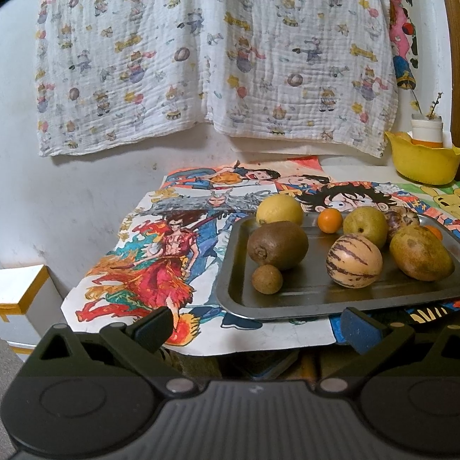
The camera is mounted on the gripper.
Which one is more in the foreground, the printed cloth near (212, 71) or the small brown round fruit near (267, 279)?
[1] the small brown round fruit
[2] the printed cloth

[1] the small brown round fruit

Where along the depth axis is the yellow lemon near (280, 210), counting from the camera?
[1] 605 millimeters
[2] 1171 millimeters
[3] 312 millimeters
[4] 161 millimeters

[3] 312 millimeters

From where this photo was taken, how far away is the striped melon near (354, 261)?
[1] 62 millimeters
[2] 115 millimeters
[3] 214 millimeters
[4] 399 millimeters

[3] 214 millimeters

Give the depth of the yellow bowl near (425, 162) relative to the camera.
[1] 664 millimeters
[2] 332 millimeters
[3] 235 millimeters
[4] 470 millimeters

[4] 470 millimeters

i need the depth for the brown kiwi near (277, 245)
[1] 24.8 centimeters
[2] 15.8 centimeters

[1] 24.8 centimeters

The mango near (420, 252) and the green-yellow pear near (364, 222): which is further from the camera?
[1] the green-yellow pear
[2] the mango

[1] the green-yellow pear

